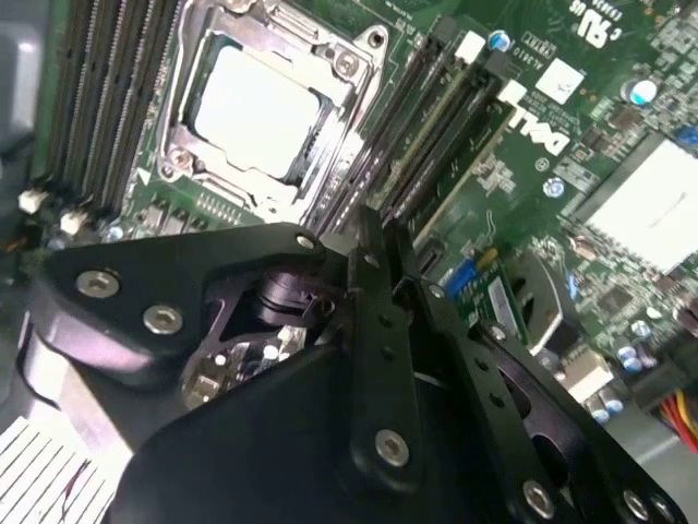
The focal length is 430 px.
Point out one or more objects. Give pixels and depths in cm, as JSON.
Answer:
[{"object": "socket", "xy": [262, 109], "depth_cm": 17.2}]

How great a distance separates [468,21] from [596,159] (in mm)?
75

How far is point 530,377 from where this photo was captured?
0.105 metres

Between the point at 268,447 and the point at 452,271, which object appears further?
the point at 452,271

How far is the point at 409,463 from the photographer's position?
6.2 centimetres

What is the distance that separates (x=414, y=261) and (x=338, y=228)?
0.225 feet

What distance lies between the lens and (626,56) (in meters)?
0.153

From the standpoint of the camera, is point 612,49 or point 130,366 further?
point 612,49

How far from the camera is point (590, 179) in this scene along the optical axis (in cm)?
17.6

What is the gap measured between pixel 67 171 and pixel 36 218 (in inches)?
1.63

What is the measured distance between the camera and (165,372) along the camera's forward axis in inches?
2.66

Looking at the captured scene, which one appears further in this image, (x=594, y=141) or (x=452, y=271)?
(x=452, y=271)

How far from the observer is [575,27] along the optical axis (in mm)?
150

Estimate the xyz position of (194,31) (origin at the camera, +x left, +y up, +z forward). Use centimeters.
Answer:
(5.8, 8.7, 16.3)

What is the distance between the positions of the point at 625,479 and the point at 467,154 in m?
0.118

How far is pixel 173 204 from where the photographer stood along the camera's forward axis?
20.7cm

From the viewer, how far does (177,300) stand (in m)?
0.075

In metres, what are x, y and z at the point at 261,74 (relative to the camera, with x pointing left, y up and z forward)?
(0.033, 0.071, 0.166)
